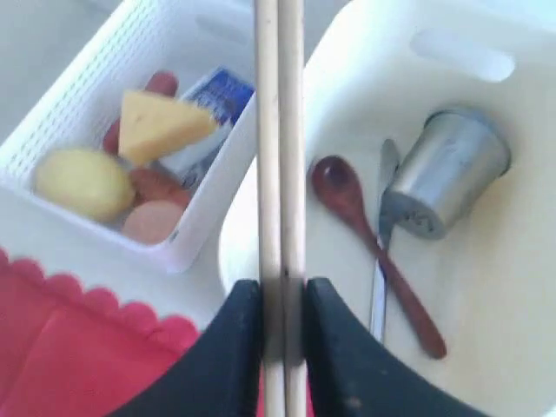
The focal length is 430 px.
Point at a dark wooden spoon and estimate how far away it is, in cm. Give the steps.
Pixel: (334, 180)
Edge pixels: (320, 161), (446, 349)
Size in pixels = √((446 − 320)² + (349 − 161)²) = 226 px
Real size ≈ 17.8 cm
Distance from the camera = focal length × real size / size in pixels = 430 × 17.8 / 226 = 33.9 cm
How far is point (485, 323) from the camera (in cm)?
29.9
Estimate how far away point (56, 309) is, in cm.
34.0
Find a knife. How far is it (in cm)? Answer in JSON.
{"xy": [388, 151], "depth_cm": 40.0}
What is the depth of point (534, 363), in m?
0.249
